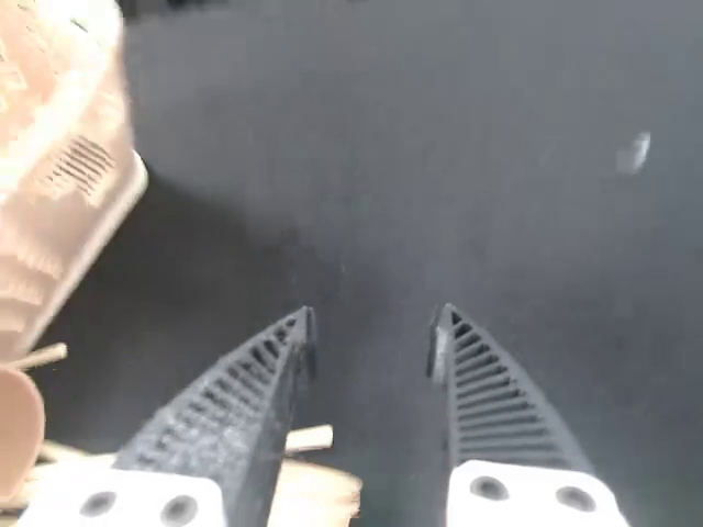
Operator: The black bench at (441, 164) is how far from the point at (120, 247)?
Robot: Roughly 7.1 inches in a straight line.
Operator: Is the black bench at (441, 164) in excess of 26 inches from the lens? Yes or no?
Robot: No.
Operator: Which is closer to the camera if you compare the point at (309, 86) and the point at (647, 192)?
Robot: Pretty sure it's the point at (647, 192).
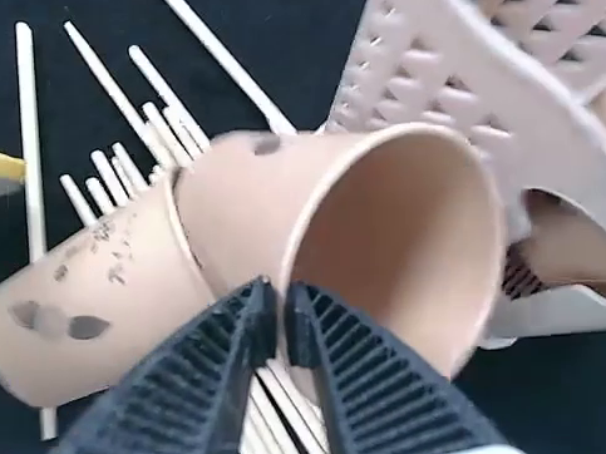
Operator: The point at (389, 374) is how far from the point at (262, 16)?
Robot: Roughly 9.0 inches in a straight line.
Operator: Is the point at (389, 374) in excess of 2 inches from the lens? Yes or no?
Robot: Yes.
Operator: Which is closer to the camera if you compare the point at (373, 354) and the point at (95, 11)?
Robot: Pretty sure it's the point at (373, 354).
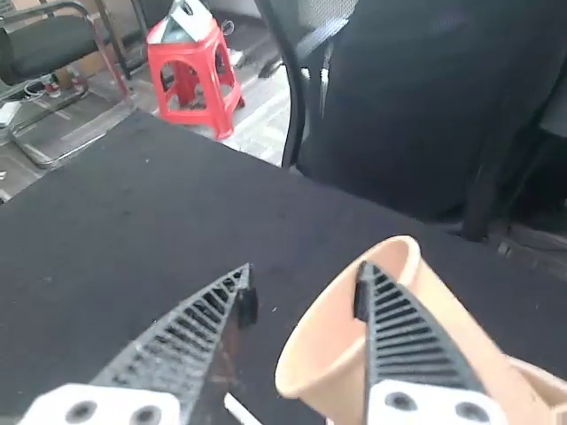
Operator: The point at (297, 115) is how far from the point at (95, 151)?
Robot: Roughly 15.5 inches in a straight line.
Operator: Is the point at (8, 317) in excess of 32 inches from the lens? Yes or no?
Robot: No.
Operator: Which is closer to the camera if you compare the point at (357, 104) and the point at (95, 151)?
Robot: Pretty sure it's the point at (95, 151).
